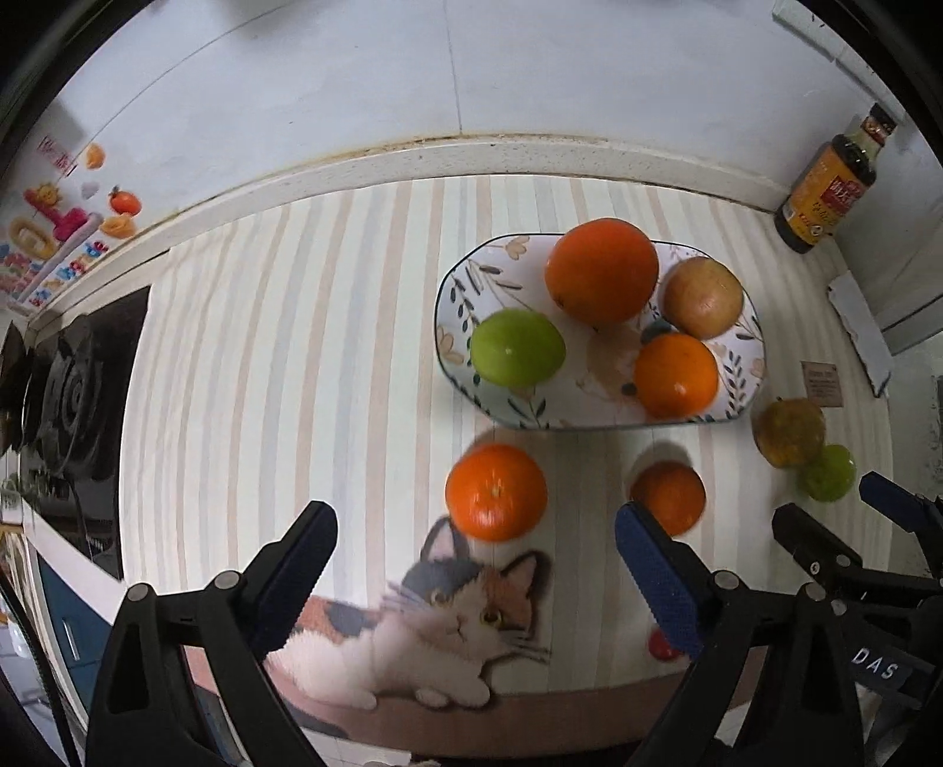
(1) is the green fruit at pixel column 518, row 347 thinner than 1 inch across
Solution: no
(2) Find the depth of the brown fruit at pixel column 702, row 302. No need to be exact. Tell me briefly.
Solution: 8 inches.
